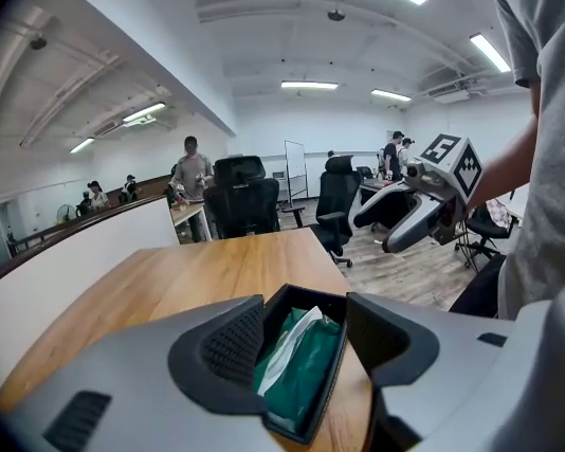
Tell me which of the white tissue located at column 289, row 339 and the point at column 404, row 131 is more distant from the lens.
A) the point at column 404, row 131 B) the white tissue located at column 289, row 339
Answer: A) the point at column 404, row 131
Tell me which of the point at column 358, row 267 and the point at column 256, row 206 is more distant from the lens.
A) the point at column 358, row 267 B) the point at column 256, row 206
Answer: A) the point at column 358, row 267
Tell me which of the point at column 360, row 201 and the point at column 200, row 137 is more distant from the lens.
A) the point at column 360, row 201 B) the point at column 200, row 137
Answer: B) the point at column 200, row 137
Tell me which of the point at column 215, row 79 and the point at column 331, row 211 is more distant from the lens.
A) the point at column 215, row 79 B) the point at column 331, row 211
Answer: A) the point at column 215, row 79
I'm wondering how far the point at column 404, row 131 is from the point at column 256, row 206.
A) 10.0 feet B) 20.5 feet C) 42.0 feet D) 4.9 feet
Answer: B) 20.5 feet
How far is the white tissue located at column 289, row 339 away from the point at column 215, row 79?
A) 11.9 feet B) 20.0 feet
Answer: A) 11.9 feet
